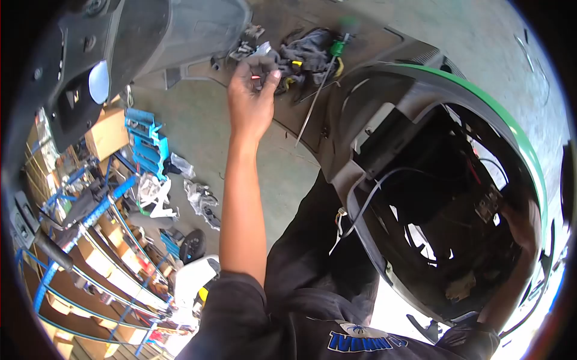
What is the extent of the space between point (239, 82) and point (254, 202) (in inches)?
7.22

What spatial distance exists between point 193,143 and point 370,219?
51.40 inches

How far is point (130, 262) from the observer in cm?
170.0

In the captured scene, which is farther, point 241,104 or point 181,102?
point 181,102

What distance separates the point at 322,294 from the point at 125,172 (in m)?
2.475

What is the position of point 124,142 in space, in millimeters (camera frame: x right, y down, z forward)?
(-2023, -528, 1524)

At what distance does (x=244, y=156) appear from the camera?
25.6 cm

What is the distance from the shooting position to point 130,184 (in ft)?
5.094

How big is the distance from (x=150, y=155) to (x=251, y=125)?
1.629m

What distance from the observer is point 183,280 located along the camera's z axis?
1268 millimetres

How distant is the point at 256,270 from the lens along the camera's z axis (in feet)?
0.957

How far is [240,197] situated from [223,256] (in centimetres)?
10.7

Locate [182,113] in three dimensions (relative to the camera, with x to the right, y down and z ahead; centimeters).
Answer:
(-78.5, -52.5, 111.0)

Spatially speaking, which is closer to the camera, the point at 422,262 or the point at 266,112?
the point at 266,112

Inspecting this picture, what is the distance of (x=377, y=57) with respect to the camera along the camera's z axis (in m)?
0.312

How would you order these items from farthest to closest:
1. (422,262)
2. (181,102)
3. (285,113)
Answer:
1. (181,102)
2. (285,113)
3. (422,262)

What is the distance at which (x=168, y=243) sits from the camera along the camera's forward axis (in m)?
2.219

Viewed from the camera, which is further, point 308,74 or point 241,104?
point 308,74

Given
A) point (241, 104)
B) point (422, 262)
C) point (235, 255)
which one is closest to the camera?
point (241, 104)

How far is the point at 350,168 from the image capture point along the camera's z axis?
245 mm

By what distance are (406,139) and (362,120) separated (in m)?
0.088

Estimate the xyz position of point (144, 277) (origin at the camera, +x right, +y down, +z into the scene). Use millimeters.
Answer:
(-2795, 1748, 2372)

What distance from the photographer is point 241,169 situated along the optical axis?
0.262m
